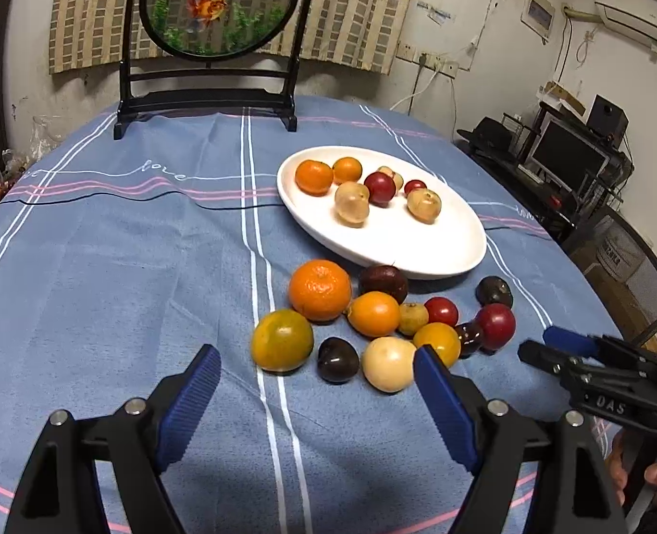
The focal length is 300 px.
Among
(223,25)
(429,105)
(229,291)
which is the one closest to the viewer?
(229,291)

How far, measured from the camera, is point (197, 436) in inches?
5.39

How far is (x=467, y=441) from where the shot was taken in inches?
2.53

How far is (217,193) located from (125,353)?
0.212 meters

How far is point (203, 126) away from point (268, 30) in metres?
0.233

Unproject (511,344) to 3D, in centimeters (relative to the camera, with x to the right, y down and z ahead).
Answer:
(18.3, 7.6, 24.7)

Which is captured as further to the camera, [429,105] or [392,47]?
[429,105]

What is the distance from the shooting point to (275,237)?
0.283m

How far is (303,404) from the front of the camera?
17.2 cm

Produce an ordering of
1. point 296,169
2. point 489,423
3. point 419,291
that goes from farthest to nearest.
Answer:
point 296,169
point 419,291
point 489,423

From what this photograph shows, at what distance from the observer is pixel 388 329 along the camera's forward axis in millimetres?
210

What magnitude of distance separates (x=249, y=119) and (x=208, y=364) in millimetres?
558

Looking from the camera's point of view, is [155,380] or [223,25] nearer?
[155,380]

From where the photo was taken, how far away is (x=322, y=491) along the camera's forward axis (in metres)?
0.130

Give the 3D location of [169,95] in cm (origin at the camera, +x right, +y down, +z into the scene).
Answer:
(-30.7, -34.0, 44.7)

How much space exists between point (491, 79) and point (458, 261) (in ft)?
4.842

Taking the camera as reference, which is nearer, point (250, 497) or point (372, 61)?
point (250, 497)

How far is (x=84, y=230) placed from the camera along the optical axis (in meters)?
0.222

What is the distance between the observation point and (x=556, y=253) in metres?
0.406

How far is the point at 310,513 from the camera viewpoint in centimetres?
11.8

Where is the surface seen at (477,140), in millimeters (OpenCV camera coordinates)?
(709, -596, 1180)

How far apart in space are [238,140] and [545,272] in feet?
1.713

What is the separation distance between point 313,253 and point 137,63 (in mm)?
1205
